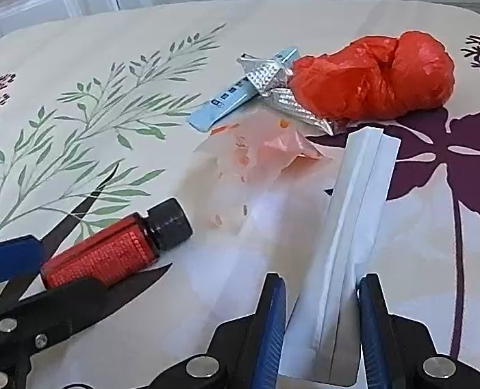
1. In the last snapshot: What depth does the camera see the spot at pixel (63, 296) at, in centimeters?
14 centimeters
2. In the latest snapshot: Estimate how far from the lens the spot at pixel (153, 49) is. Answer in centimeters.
38 centimeters
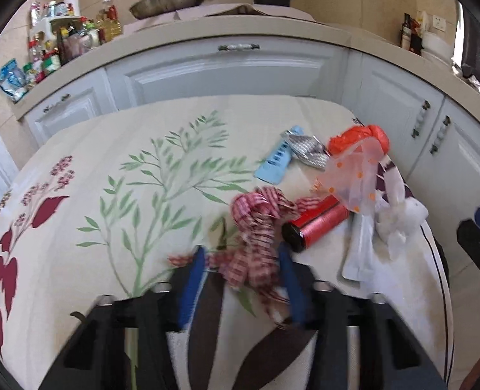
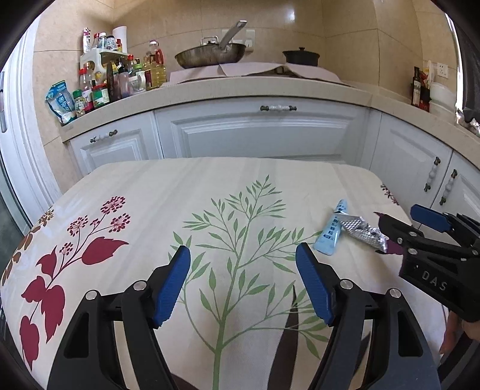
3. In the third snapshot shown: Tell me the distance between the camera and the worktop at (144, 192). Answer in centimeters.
30 centimeters
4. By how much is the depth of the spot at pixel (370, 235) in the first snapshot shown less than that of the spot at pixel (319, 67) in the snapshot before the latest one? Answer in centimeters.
40 centimeters
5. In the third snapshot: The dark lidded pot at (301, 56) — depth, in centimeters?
61 centimeters
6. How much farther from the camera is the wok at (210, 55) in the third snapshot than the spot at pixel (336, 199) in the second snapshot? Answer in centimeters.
40 centimeters
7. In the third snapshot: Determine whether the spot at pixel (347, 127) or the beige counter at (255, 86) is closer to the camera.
The beige counter at (255, 86)
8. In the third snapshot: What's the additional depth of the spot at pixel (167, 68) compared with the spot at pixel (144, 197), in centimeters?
38 centimeters
